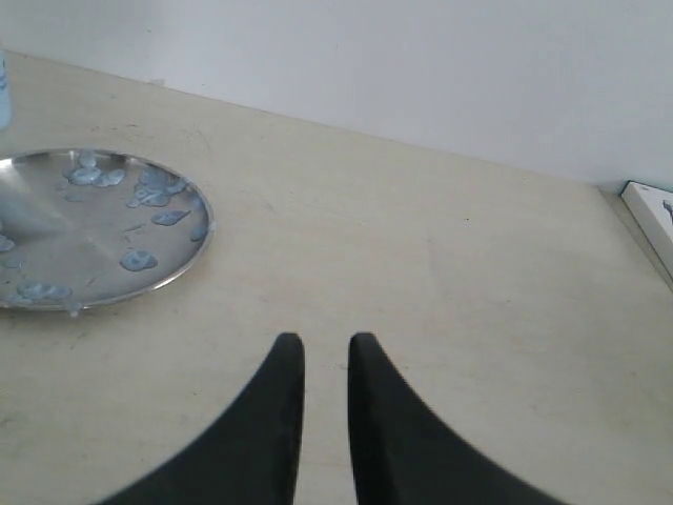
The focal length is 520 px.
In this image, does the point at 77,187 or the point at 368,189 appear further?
the point at 368,189

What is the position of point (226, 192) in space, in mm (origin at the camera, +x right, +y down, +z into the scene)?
(-102, -34, 489)

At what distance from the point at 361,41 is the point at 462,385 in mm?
411

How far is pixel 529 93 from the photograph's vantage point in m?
0.63

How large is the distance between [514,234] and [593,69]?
23.1cm

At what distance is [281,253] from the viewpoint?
0.43m

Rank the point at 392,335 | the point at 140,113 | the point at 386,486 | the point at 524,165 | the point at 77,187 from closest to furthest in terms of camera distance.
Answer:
1. the point at 386,486
2. the point at 392,335
3. the point at 77,187
4. the point at 140,113
5. the point at 524,165

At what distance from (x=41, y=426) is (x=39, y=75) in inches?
18.52

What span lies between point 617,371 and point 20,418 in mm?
404

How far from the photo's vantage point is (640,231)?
61.3 cm

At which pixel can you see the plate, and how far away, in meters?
(63, 242), 0.383 meters

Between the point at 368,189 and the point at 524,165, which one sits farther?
the point at 524,165

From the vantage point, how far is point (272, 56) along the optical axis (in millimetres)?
619

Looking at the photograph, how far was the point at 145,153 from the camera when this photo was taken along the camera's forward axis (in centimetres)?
51.4

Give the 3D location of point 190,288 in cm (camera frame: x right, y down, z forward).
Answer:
(-10.4, 4.4, 37.5)

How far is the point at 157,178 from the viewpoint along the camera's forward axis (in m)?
0.46

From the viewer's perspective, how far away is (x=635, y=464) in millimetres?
335

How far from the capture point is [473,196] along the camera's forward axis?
0.59 m
